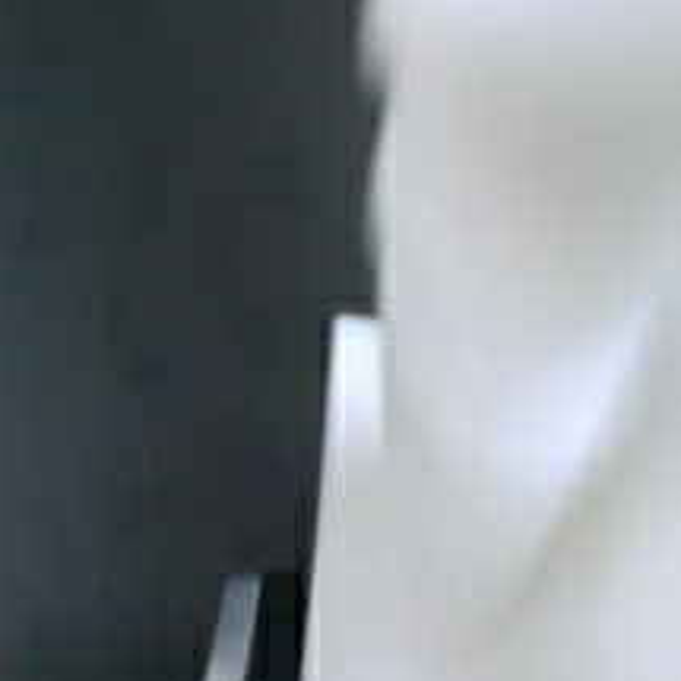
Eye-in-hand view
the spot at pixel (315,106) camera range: 172 mm
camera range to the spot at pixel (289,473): 164 mm
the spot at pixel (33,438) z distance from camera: 163 mm
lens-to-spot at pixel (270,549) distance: 162 mm
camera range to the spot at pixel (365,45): 174 mm
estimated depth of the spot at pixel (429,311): 138 mm
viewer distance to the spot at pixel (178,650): 160 mm
